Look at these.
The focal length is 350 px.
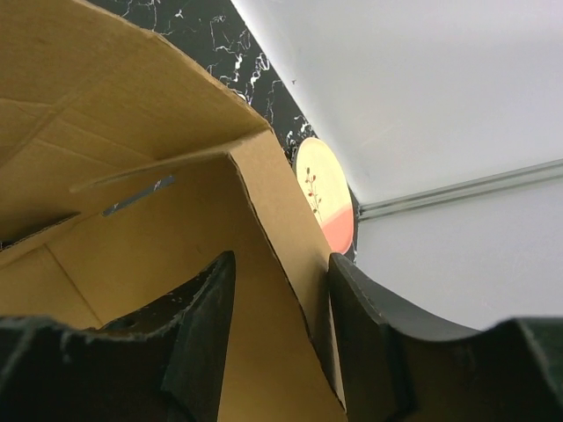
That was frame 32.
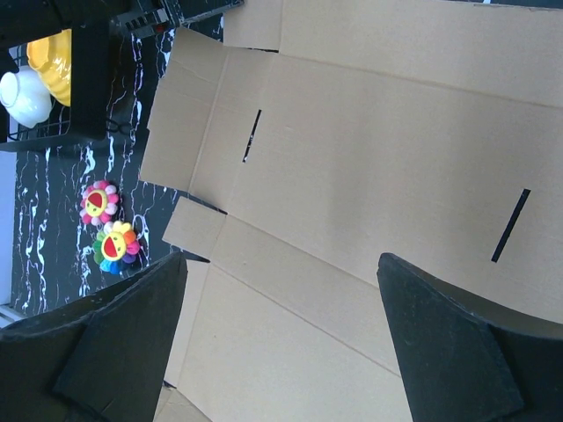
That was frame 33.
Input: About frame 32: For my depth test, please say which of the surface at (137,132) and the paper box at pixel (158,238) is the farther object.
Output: Given the surface at (137,132) and the paper box at pixel (158,238), the farther one from the lens is the paper box at pixel (158,238).
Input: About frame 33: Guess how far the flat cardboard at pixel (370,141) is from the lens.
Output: The flat cardboard at pixel (370,141) has a depth from the camera of 0.310 m.
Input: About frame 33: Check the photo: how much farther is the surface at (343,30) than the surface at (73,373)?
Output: The distance from the camera to the surface at (343,30) exceeds that to the surface at (73,373) by 0.252 m.
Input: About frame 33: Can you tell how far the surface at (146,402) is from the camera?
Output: The range from the camera to the surface at (146,402) is 0.106 m.
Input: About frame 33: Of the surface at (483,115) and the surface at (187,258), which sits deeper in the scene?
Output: Of the two, the surface at (483,115) and the surface at (187,258), the farther is the surface at (187,258).
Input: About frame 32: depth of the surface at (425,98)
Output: Measured from the camera, the surface at (425,98) is 0.590 m away.
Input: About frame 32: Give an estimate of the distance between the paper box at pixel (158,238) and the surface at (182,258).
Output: A string stretched from the paper box at pixel (158,238) to the surface at (182,258) would measure 0.018 m.
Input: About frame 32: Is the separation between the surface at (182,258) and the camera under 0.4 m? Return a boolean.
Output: True
